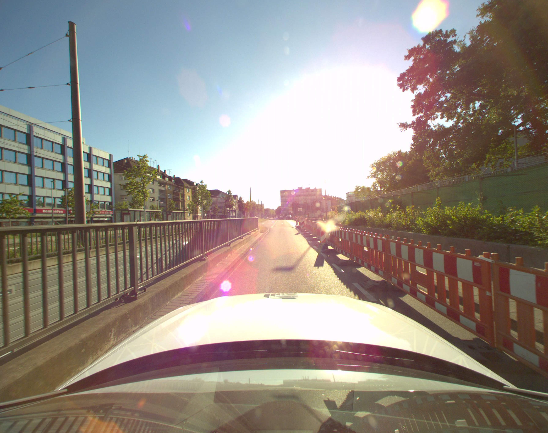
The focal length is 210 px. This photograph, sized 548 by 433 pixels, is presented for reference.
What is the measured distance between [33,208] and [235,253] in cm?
4645

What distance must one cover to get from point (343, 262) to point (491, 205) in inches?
244

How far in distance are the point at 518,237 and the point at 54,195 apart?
2205 inches

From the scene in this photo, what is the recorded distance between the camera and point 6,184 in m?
30.7

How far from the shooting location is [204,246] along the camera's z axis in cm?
535

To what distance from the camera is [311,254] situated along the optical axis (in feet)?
26.5

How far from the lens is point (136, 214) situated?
30.7m

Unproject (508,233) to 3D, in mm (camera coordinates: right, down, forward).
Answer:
(5758, 439, 5120)

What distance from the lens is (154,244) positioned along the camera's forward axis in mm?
3320

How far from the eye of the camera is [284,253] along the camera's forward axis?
839cm

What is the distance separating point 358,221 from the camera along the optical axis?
14.1 m

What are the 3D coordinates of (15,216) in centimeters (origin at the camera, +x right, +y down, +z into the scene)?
(-3665, 20, 2861)

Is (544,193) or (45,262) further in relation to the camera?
(544,193)

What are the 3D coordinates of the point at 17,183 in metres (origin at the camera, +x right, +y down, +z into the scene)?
(-40.57, -4.84, 31.91)

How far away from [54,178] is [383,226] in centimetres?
5323

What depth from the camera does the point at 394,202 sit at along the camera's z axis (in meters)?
15.0

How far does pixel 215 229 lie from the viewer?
253 inches

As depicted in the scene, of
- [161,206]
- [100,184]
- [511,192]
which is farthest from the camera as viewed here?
[161,206]

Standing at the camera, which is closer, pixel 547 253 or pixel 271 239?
pixel 547 253

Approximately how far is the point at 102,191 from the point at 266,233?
5165cm

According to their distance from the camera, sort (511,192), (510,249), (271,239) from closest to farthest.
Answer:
1. (510,249)
2. (511,192)
3. (271,239)

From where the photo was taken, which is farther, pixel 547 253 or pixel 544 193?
pixel 544 193

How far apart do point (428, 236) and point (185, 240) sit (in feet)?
25.1
